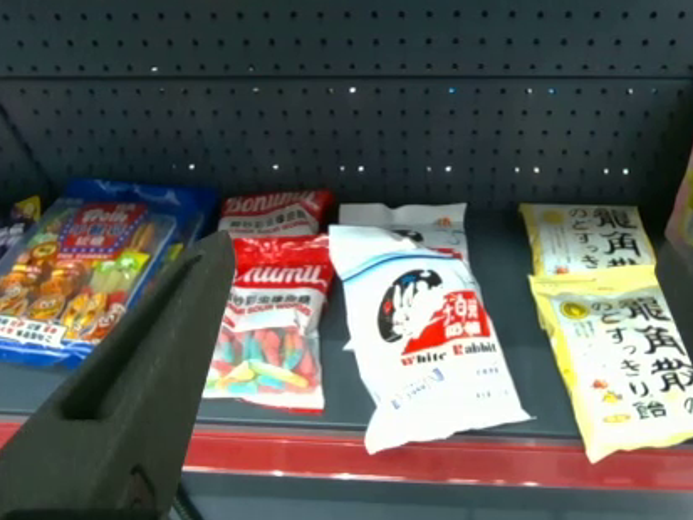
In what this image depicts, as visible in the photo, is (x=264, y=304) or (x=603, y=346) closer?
(x=603, y=346)

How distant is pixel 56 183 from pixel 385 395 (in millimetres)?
493

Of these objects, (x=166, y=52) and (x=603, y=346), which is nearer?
(x=603, y=346)

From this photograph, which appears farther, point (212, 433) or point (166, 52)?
point (166, 52)

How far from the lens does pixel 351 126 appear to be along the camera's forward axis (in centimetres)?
58.5

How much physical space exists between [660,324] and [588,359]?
8.4cm

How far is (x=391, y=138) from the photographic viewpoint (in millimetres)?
588

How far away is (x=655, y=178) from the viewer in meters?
0.576

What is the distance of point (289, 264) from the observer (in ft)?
1.831

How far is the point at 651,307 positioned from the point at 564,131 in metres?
0.198

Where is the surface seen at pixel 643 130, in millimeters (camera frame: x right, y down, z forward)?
(305, -134, 538)

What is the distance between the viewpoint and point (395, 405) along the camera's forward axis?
43.7cm

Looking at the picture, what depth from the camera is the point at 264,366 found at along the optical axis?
1.611 ft

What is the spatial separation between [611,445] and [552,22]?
364 mm

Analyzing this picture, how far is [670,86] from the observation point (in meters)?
0.501

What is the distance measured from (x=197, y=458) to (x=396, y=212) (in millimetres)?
308

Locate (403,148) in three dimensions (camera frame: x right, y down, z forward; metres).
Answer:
(0.063, -0.119, 0.594)

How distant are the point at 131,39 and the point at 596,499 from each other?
0.773m

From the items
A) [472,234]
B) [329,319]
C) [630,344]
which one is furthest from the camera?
[472,234]

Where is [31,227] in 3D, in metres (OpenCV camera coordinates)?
(-0.353, -0.036, 0.669)

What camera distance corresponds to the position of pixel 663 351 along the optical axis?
45.5 centimetres

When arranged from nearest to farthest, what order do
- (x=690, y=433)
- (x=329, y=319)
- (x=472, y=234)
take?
(x=690, y=433) < (x=329, y=319) < (x=472, y=234)

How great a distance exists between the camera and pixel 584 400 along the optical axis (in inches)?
17.17
